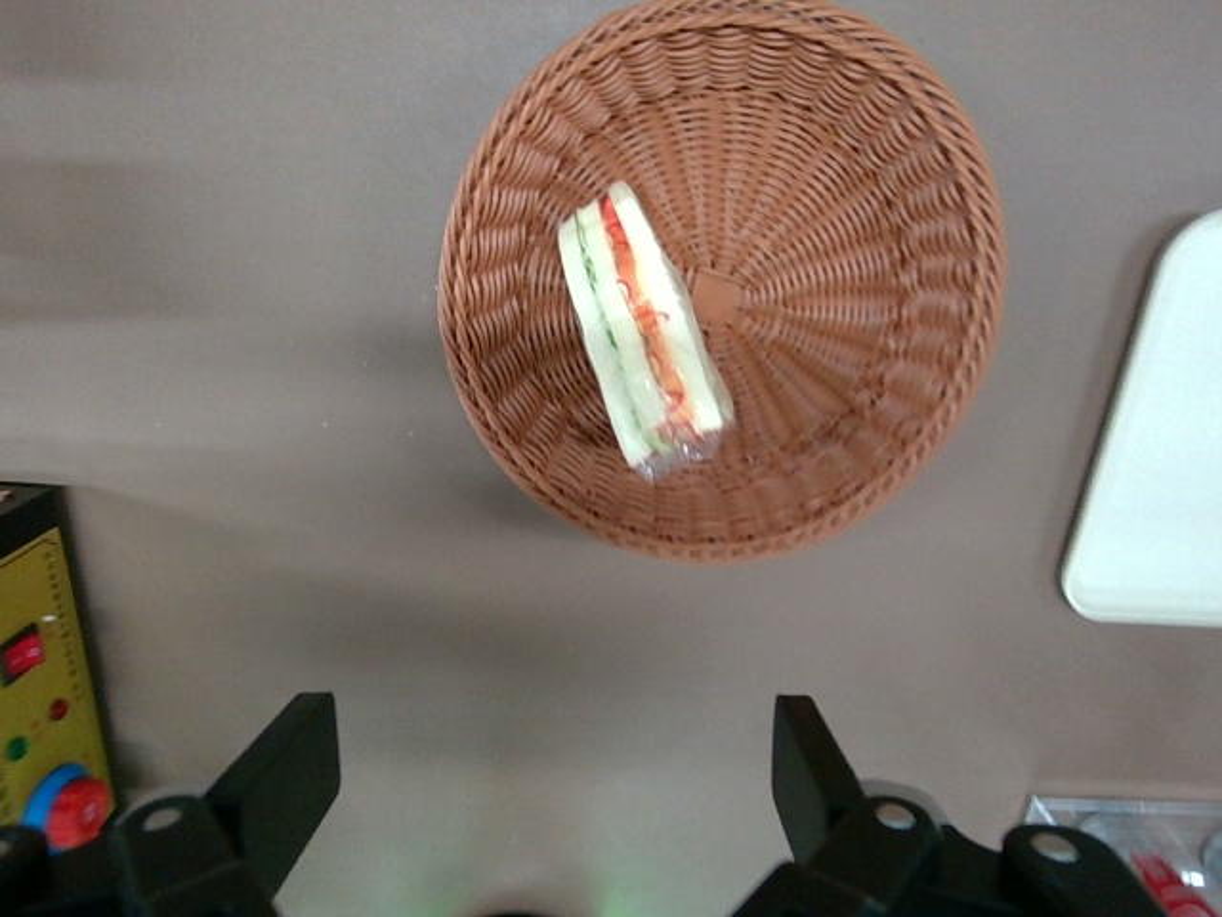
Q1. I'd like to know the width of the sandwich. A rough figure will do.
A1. 5 cm

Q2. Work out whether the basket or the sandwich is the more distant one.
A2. Looks like the basket.

